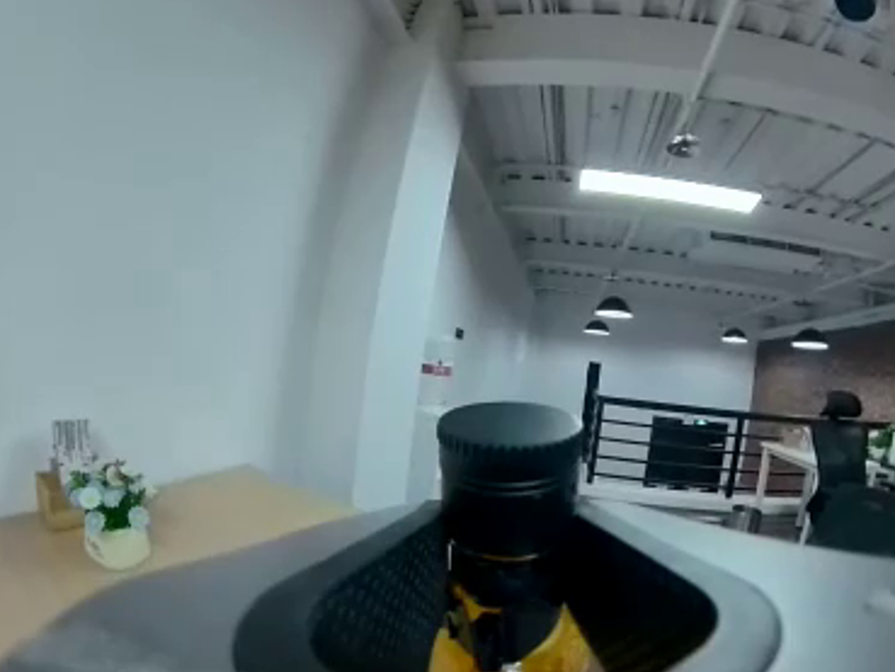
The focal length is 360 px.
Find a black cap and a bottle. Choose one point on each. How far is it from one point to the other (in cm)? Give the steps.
Black cap: pixel (508, 457), depth ≈ 8.6 cm
Bottle: pixel (522, 624), depth ≈ 8.9 cm
Difference across the image ≈ 5.7 cm
Depth difference = 8.9 - 8.6 = 0.3 cm
Total distance = sqrt(difference across the image^2 + depth difference^2) = sqrt(5.7^2 + 0.3^2) = 5.7 cm
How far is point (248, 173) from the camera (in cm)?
89.5
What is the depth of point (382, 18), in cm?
129.6
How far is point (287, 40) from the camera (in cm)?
90.3
